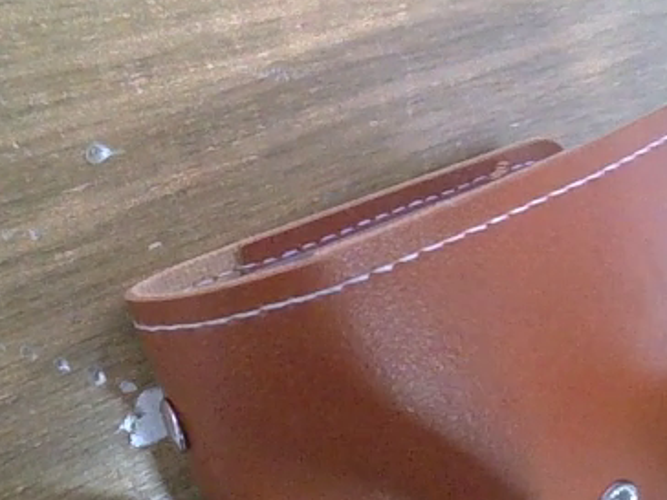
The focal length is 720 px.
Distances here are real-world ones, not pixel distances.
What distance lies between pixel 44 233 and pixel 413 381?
0.044 meters

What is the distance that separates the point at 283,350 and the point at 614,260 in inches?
1.84

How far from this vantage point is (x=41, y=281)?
81 millimetres

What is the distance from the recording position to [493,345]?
8.6cm

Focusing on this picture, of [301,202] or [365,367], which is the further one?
[301,202]

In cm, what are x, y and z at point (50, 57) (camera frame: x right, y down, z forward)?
(-3.0, -2.1, 8.1)

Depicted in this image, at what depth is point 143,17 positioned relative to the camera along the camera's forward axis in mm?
87

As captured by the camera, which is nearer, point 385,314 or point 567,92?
point 385,314

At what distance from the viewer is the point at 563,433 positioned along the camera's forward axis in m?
0.093

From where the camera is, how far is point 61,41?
0.082 meters

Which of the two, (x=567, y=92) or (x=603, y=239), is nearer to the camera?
(x=603, y=239)

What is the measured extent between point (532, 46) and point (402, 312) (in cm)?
6.5

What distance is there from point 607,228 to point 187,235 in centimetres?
5.4

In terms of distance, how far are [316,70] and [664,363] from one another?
0.211ft

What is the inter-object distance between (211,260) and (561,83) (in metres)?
0.073

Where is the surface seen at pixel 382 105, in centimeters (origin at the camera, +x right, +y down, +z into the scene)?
(0.7, -2.1, 10.6)

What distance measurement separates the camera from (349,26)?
103 millimetres

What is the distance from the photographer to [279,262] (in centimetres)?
9.4

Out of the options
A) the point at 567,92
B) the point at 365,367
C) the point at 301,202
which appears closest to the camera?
the point at 365,367

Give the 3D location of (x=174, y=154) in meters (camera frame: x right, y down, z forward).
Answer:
(-0.019, -0.011, 0.090)

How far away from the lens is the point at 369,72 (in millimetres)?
105

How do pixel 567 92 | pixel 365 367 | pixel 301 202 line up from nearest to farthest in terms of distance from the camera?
pixel 365 367, pixel 301 202, pixel 567 92

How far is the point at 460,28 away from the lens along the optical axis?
4.50 inches
